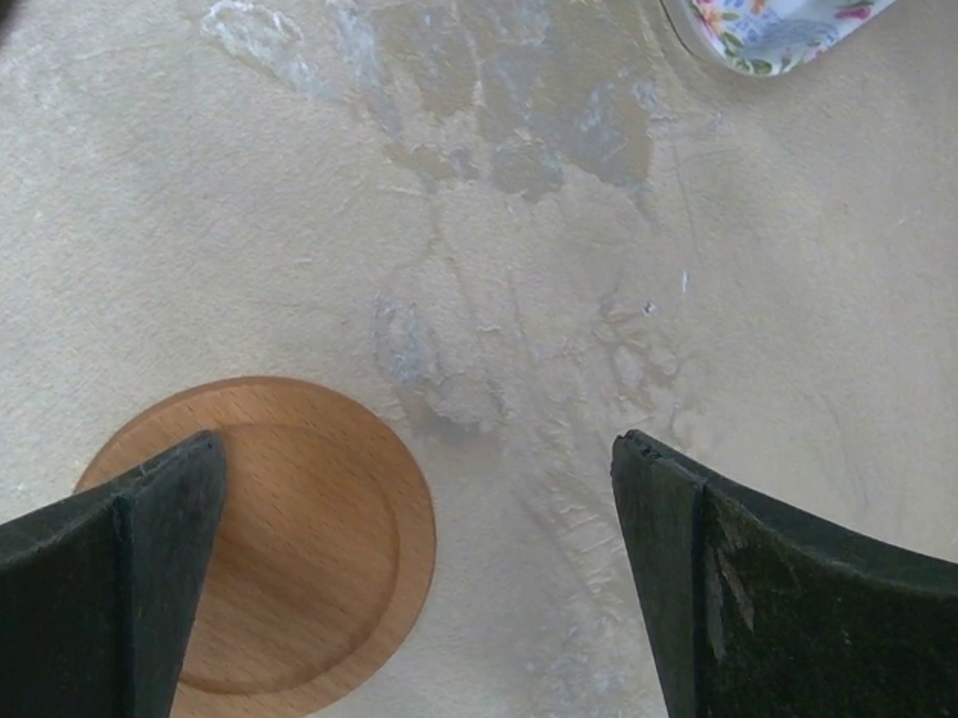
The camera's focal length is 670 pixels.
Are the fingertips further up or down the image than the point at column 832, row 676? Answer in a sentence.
In the image, the fingertips appear further up.

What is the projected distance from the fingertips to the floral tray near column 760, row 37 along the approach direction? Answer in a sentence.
The floral tray near column 760, row 37 lies ahead of the gripper tips, along the gripper axis, by 9.9 centimeters.

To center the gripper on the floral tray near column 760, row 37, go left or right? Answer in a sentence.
The floral tray near column 760, row 37 is positioned to the gripper's right.

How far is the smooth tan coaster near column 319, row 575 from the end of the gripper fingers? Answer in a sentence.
From the fingertips, the distance to the smooth tan coaster near column 319, row 575 comes to 4.7 centimeters.

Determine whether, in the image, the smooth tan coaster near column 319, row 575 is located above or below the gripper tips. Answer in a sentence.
The smooth tan coaster near column 319, row 575 appears below the gripper tips in the image.

